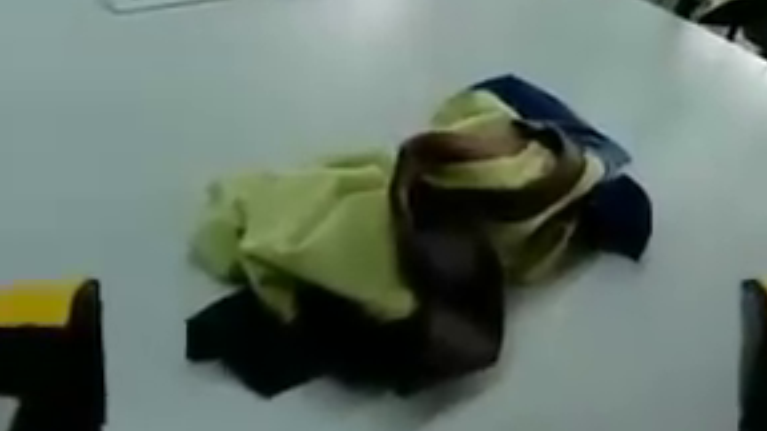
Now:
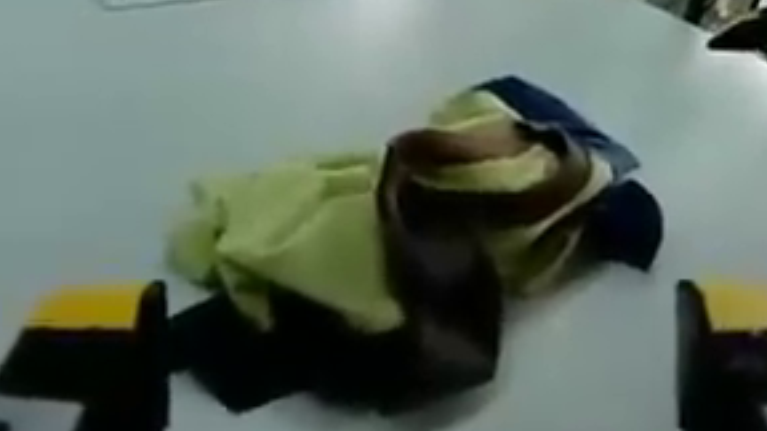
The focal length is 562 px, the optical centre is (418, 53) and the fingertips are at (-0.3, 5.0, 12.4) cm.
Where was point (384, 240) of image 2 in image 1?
[397, 236]
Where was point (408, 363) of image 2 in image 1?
[418, 350]
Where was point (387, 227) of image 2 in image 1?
[399, 223]
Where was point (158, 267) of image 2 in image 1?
[178, 264]
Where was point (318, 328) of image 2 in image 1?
[337, 318]
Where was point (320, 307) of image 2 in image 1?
[340, 298]
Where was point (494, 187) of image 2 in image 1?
[494, 184]
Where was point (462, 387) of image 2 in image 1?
[466, 370]
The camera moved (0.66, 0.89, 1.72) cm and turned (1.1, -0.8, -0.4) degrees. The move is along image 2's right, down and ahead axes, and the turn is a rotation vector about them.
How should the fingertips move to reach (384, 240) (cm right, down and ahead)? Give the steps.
Same point in image 1: (397, 236)
Lens distortion: small
Corrected for the turn = (397, 236) rotated by (-1.1, 0.8, 0.4) degrees = (403, 248)
Disparity in x = 403 − 384 = 19 px
Pixels from centre = 403 − 418 = -15 px
Depth = (focal length × move right − pixels from centre × move ahead) ÷ disparity = (562 × 0.66 − (-15) × 1.72) ÷ 19 = (370.92 − (-25.8)) ÷ 19 = 396.72 ÷ 19 = 20.9 cm
Right of the camera ≈ -1.3 cm
Down from the camera ≈ 7.3 cm
From the fingertips = (right, down, depth) − fingertips = (-1.3, 7.3, 20.9) − (-0.3, 5.0, 12.4) = (-1.0, 2.3, 8.5) cm
Between the fingers? no
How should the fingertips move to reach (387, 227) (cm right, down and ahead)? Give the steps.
Same point in image 1: (399, 223)
Lens distortion: small
Corrected for the turn = (399, 223) rotated by (-1.1, 0.8, 0.4) degrees = (406, 235)
Disparity in x = 406 − 387 = 19 px
Pixels from centre = 406 − 418 = -12 px
Depth = (focal length × move right − pixels from centre × move ahead) ÷ disparity = (562 × 0.66 − (-12) × 1.72) ÷ 19 = (370.92 − (-20.64)) ÷ 19 = 391.56 ÷ 19 = 20.6 cm
Right of the camera ≈ -1.2 cm
Down from the camera ≈ 6.6 cm
From the fingertips = (right, down, depth) − fingertips = (-1.2, 6.6, 20.6) − (-0.3, 5.0, 12.4) = (-0.9, 1.6, 8.2) cm
Between the fingers? no
